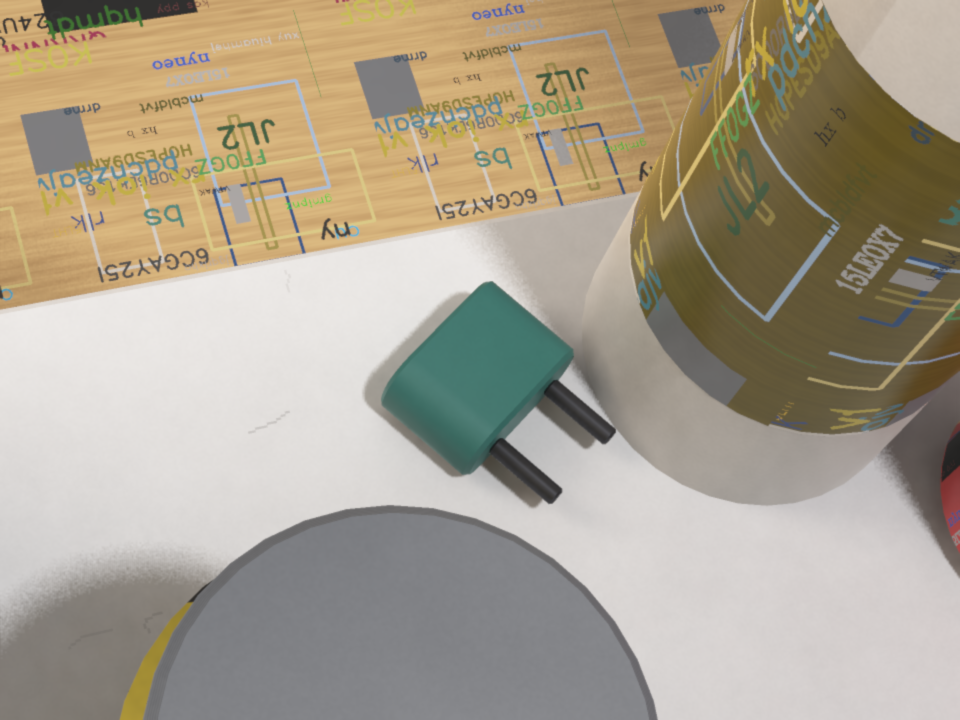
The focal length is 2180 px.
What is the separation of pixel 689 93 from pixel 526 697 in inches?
40.48

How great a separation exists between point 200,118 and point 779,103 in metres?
0.901

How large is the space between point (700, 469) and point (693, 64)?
88.8 centimetres

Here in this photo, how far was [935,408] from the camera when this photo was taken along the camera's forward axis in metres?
0.498

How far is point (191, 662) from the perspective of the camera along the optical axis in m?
0.311

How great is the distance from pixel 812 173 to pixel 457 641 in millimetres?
108

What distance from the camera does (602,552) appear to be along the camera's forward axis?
46.6cm

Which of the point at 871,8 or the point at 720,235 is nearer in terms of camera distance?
the point at 871,8

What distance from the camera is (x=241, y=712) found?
0.309m

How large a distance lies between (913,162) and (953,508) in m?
0.143

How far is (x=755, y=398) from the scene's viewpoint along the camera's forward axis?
434 millimetres

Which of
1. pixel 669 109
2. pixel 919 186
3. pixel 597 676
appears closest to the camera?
pixel 597 676

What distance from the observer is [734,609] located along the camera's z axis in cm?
46.7

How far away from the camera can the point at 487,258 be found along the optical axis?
19.30 inches

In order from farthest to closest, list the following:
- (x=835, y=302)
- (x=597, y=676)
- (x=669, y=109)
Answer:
(x=669, y=109), (x=835, y=302), (x=597, y=676)

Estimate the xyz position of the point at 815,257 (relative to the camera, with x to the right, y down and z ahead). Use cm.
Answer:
(6.0, -1.8, 38.6)

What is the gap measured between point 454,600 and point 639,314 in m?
0.138

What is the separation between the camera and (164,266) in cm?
119.8

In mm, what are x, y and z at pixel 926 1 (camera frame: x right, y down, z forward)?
(67, -54, 326)

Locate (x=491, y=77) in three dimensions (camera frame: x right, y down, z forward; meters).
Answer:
(0.007, -0.168, 1.294)

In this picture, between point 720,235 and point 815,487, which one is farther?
point 815,487

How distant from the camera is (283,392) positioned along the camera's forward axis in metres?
0.466

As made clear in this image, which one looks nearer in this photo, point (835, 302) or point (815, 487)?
point (835, 302)
